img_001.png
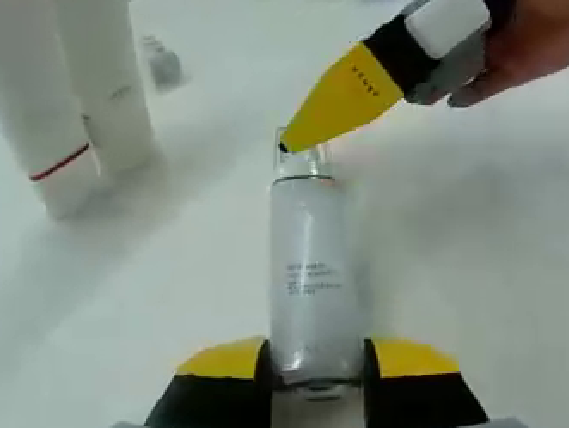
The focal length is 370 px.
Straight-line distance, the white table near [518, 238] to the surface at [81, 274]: 21.8 cm.
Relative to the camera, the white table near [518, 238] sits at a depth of 15.9 cm.
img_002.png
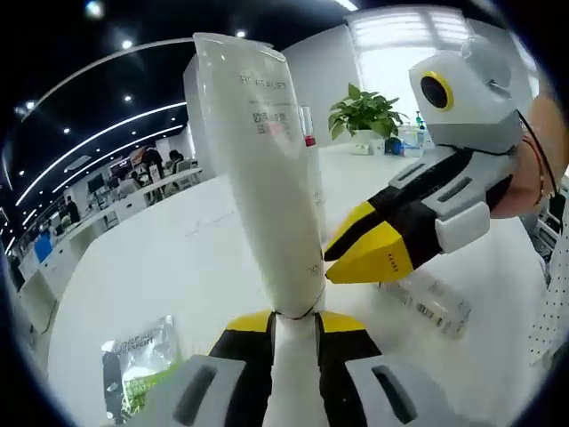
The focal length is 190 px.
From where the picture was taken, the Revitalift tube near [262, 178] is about 6.9 cm away.
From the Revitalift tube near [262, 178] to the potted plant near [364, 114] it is 91.3 cm.
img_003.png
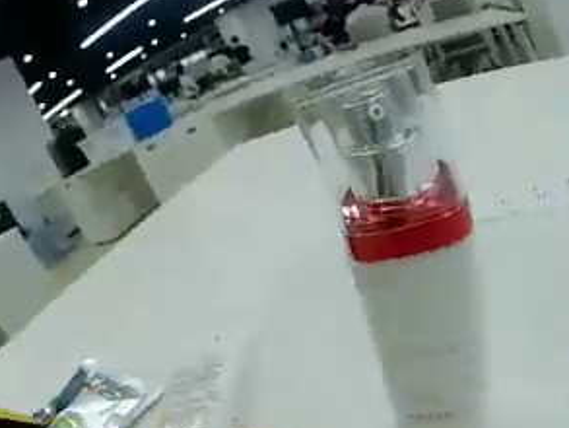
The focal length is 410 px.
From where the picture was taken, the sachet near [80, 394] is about 29.9 cm away.
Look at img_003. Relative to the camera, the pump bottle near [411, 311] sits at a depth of 11.2 cm.
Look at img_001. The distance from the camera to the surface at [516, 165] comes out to 20.3 cm.
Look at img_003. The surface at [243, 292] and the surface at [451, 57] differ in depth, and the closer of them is the surface at [243, 292].
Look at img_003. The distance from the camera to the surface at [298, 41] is 522.6 cm.
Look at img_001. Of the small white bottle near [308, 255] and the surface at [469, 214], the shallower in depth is the small white bottle near [308, 255].
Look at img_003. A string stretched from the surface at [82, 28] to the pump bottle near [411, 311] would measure 595.8 cm.
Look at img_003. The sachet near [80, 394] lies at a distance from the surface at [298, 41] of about 552.7 cm.
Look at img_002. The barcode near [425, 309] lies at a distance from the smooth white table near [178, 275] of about 27.8 cm.
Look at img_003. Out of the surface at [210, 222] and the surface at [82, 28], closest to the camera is the surface at [210, 222].
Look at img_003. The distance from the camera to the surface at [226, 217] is 58.9 cm.
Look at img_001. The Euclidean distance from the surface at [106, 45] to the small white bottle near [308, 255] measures 15.5 cm.
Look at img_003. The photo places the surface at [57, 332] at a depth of 44.6 cm.
